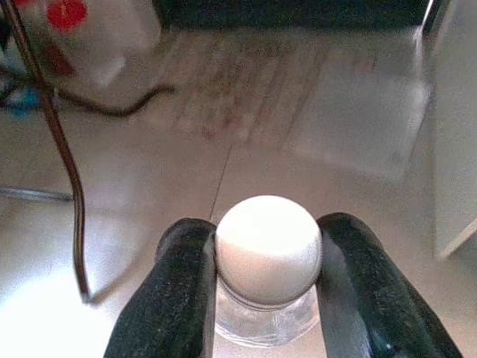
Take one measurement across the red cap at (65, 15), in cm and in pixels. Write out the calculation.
Real size ≈ 9.8 cm
Endpoints: (47, 15), (85, 15)
Size in pixels = 85 - 47 = 38 px
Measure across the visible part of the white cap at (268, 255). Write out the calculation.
Real size ≈ 2.8 cm
Endpoints: (268, 196), (268, 306)
Size in pixels = 306 - 196 = 110 px
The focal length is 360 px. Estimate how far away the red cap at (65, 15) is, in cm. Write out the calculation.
Distance from the camera = focal length * real size / size in pixels = 360 * 9.8 / 38 = 92.8 cm
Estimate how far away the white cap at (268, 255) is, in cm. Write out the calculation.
Distance from the camera = focal length * real size / size in pixels = 360 * 2.8 / 110 = 9.2 cm
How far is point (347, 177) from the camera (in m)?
0.86
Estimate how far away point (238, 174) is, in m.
0.91
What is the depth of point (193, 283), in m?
0.07
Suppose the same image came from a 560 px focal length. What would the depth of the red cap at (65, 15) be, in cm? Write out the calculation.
Distance from the camera = focal length * real size / size in pixels = 560 * 9.8 / 38 = 144.4 cm
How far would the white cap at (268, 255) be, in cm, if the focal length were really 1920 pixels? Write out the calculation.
Distance from the camera = focal length * real size / size in pixels = 1920 * 2.8 / 110 = 48.9 cm
